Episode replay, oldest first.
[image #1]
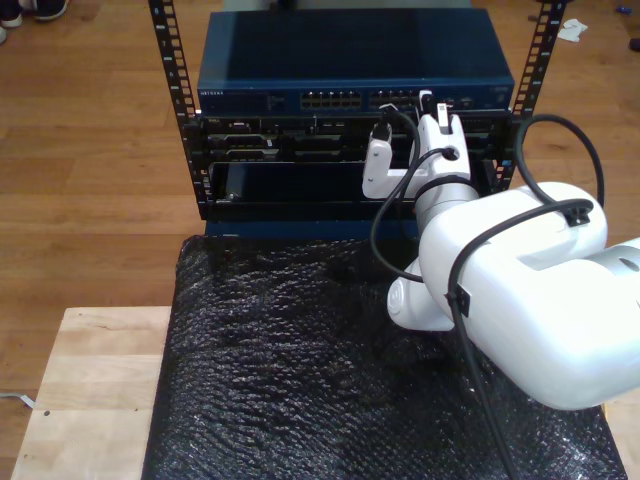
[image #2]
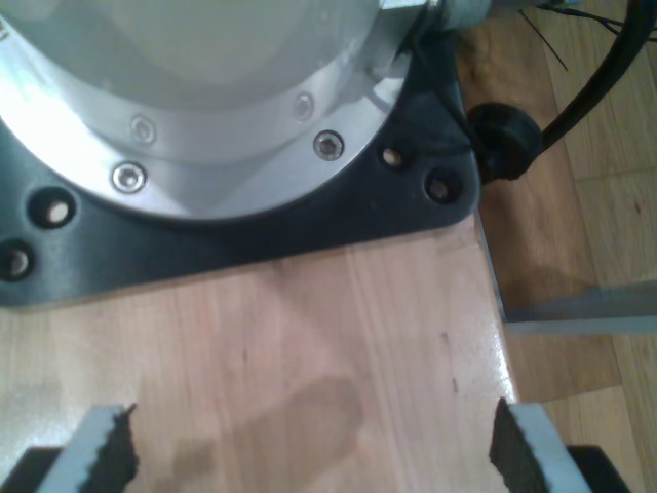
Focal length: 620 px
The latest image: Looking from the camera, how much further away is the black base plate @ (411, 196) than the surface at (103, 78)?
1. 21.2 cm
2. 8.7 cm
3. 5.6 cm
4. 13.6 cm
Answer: 2
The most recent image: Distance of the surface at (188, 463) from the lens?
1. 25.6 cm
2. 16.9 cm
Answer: 2
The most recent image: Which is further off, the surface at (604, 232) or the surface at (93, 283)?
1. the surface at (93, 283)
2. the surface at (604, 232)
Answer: 2
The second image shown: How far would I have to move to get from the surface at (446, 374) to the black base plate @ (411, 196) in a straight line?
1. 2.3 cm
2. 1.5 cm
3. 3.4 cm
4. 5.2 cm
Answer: 4
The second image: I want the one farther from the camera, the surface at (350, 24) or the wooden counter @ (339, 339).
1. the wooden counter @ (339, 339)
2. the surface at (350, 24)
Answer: 1
